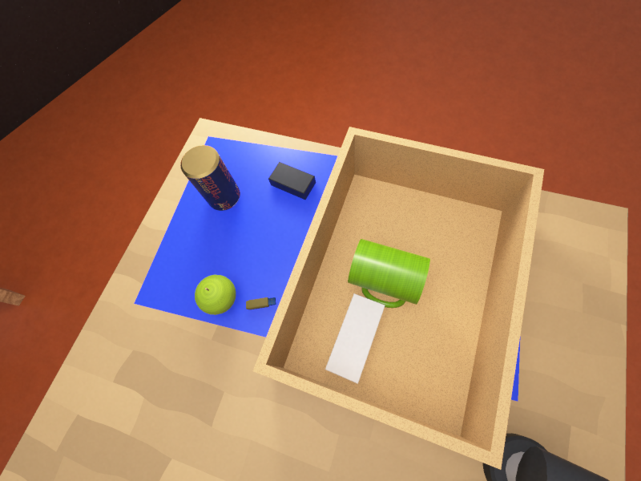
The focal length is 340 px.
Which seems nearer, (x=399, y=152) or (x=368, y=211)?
(x=399, y=152)

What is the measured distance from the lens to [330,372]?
534 millimetres

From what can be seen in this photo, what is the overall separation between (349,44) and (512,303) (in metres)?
2.10

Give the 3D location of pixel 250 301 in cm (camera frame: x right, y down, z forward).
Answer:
(-11.9, 10.3, 58.3)

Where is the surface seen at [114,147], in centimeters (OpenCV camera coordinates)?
(-118.1, -53.5, 196.0)

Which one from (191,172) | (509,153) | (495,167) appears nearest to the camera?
(495,167)

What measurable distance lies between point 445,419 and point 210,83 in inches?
85.46

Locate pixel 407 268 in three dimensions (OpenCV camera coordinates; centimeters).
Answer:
(12.3, 4.0, 48.6)

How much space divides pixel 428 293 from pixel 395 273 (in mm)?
114

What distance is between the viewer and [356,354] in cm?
51.4

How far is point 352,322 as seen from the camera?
1.745ft

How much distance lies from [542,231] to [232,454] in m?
0.62

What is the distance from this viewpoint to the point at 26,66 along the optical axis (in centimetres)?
195.9

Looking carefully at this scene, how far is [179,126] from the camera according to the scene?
1.98m

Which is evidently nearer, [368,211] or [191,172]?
[191,172]

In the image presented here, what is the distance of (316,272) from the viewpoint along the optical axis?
0.58 m

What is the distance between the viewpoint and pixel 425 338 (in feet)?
1.77

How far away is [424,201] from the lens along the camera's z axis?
631 mm

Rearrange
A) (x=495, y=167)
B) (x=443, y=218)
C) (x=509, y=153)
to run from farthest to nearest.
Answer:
(x=509, y=153) → (x=443, y=218) → (x=495, y=167)

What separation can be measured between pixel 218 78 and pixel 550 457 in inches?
90.00

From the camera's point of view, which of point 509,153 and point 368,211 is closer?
point 368,211

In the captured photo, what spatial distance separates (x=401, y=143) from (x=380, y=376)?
0.36 meters

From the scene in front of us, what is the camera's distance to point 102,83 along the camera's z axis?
2.17 meters
